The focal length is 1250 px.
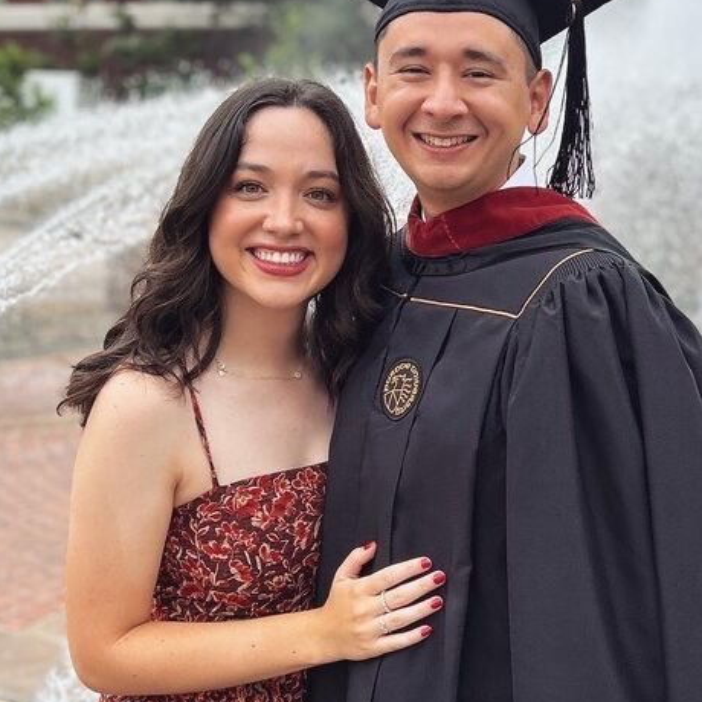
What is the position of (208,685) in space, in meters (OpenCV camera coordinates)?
(-0.21, 0.49, 1.86)

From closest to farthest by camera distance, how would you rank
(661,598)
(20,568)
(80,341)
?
(661,598) < (20,568) < (80,341)

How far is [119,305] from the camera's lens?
1069 centimetres

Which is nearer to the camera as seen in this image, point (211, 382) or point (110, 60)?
point (211, 382)

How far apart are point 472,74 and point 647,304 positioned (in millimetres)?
460

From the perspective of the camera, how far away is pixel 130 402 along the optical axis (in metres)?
1.83

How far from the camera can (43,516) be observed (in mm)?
5831

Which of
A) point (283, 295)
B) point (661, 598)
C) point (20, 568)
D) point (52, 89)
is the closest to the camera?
point (661, 598)

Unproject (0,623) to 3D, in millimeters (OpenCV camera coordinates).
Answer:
(-1291, 1003, 4678)

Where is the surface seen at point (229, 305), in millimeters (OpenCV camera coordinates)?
(-195, -73, 2021)

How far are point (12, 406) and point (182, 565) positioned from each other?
6228mm

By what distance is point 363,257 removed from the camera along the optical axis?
6.67 feet

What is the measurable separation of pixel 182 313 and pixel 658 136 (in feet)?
21.9

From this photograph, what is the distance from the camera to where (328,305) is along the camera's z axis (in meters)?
2.04

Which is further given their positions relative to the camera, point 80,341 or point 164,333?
point 80,341

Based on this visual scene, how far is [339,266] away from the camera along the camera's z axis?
1.99 meters

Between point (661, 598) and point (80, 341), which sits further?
point (80, 341)

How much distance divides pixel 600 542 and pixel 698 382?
0.27 m

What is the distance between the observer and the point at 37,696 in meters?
4.02

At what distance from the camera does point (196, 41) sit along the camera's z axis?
2329 centimetres

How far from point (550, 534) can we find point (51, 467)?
5.30m

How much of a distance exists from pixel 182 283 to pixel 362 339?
30 cm

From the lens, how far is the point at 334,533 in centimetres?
188
